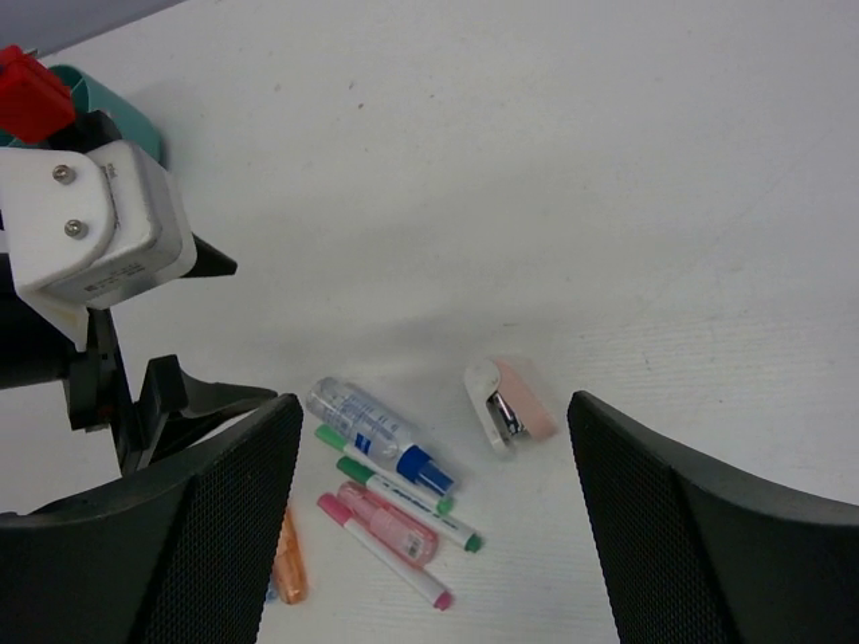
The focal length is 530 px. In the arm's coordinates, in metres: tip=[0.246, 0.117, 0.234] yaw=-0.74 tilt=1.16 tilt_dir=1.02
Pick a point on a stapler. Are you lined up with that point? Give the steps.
Stapler: pixel (510, 403)
Going straight down, the gripper lands at: (570, 432)
Error right in the image ≈ -0.034 m
Error up in the image ≈ 0.019 m
Image right, in the arm's axes = (cos(yaw), sin(yaw)) = (cos(-0.74), sin(-0.74)) = (0.738, -0.674)
Image up, in the arm's axes = (-sin(yaw), cos(yaw)) = (0.674, 0.738)
Move = error right × image right + error up × image up = -0.034 × (0.738, -0.674) + 0.019 × (0.674, 0.738) = (-0.012, 0.037) m
Target = tip + move = (0.246, 0.117) + (-0.012, 0.037) = (0.234, 0.154) m
Length of the move = √((-0.012)² + 0.037²) = 0.039 m
Lined up (within 0.02 m)? 0.039 ≥ 0.02, so no
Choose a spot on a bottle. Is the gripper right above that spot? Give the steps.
Bottle: pixel (376, 430)
Going straight down, the gripper lands at: (570, 432)
Error right in the image ≈ -0.131 m
Error up in the image ≈ 0.004 m
Image right, in the arm's axes = (cos(yaw), sin(yaw)) = (cos(-0.74), sin(-0.74)) = (0.738, -0.674)
Image up, in the arm's axes = (-sin(yaw), cos(yaw)) = (0.674, 0.738)
Move = error right × image right + error up × image up = -0.131 × (0.738, -0.674) + 0.004 × (0.674, 0.738) = (-0.094, 0.091) m
Target = tip + move = (0.246, 0.117) + (-0.094, 0.091) = (0.152, 0.208) m
Length of the move = √((-0.094)² + 0.091²) = 0.131 m
Lined up (within 0.02 m)? 0.131 ≥ 0.02, so no
